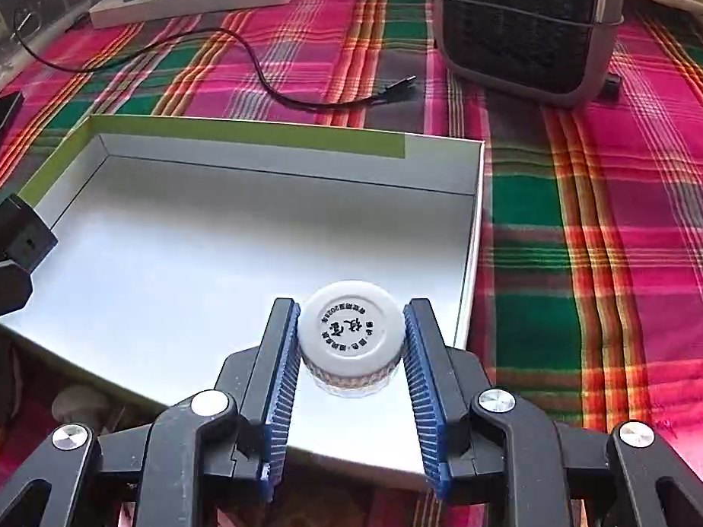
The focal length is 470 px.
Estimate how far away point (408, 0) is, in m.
0.420
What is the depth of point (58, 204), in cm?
24.9
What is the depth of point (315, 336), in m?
0.107
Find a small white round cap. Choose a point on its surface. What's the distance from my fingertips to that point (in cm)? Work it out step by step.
Where the fingertips would meet: at (350, 324), depth ≈ 12.9 cm
Small white round cap: at (351, 328), depth ≈ 10.8 cm
Forward = object depth − fingertip depth = 10.8 − 12.9 = -2.1 cm
Right of the fingertips ≈ 0.0 cm
Down from the fingertips ≈ -0.5 cm
Distance = √(forward² + right² + down²) = √((-2.1)² + 0.0² + (-0.5)²) = 2.2 cm
